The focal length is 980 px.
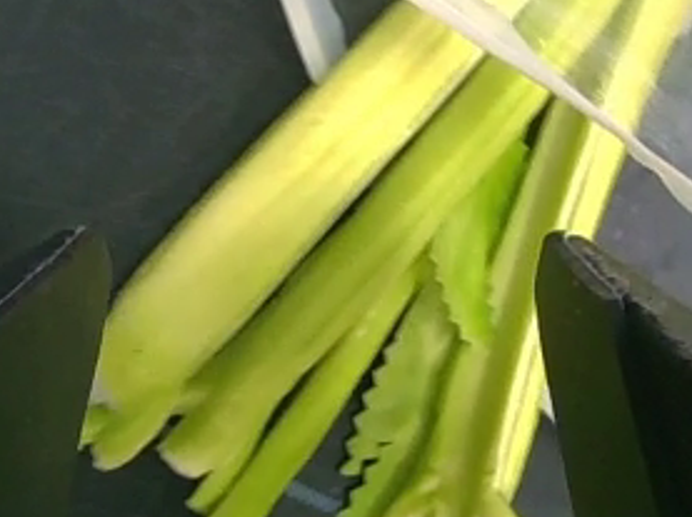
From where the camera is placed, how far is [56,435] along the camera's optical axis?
12.8cm

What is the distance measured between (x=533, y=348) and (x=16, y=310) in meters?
0.12

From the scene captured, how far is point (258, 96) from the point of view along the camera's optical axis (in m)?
0.20

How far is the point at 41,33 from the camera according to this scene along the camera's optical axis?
7.18 inches

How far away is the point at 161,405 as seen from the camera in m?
0.18

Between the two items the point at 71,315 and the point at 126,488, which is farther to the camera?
the point at 126,488

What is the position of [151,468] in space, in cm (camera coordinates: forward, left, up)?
(18.7, 3.6, -3.9)

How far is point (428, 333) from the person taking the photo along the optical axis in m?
0.20

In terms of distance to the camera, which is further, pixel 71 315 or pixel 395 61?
pixel 395 61

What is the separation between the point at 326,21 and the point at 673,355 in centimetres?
12.6

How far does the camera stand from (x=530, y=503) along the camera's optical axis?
218 mm

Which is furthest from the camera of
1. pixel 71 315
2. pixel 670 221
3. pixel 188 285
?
pixel 670 221

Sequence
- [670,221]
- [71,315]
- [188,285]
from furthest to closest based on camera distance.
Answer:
1. [670,221]
2. [188,285]
3. [71,315]

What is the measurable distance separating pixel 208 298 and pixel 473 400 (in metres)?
0.06

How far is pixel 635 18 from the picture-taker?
20.9 cm

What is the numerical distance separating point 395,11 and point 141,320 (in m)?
0.08

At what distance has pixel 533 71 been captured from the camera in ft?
0.61

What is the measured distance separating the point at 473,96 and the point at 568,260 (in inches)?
2.82

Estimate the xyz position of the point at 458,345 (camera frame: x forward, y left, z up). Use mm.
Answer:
(204, -23, -17)

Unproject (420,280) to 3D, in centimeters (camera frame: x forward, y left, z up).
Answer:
(20.4, -1.5, -0.4)

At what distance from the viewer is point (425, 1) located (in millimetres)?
177

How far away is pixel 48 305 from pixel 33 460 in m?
0.02
